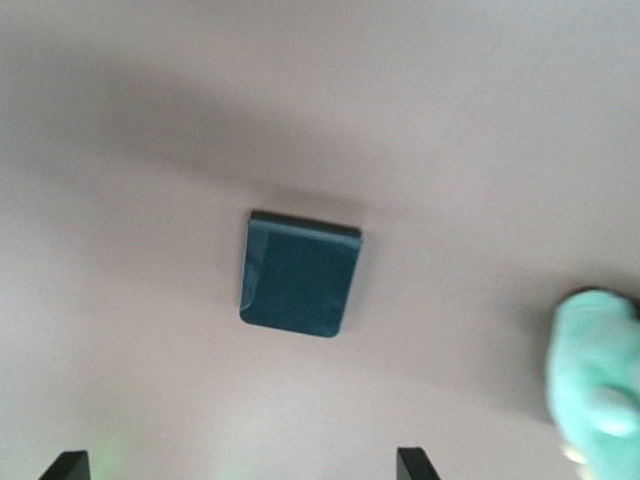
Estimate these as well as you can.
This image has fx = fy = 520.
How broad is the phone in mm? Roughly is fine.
70 mm
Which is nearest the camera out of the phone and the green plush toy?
the green plush toy
